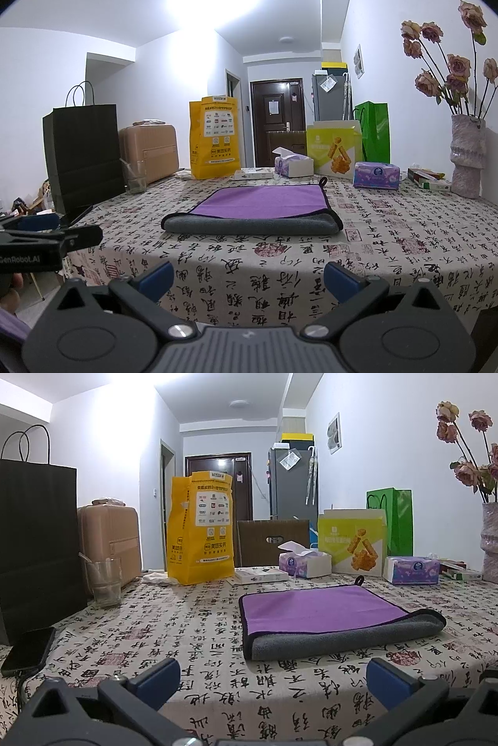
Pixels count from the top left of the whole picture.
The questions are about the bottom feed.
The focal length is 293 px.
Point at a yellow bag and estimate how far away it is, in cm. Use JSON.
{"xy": [201, 526], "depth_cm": 73.7}
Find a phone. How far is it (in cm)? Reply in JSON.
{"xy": [29, 651], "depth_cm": 30.7}
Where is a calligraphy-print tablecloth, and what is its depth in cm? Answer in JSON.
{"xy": [205, 640], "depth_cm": 40.0}
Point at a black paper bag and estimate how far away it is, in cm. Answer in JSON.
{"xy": [24, 551], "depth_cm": 37.0}
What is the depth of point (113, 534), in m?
0.645
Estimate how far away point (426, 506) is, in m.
1.207
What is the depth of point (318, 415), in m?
2.894
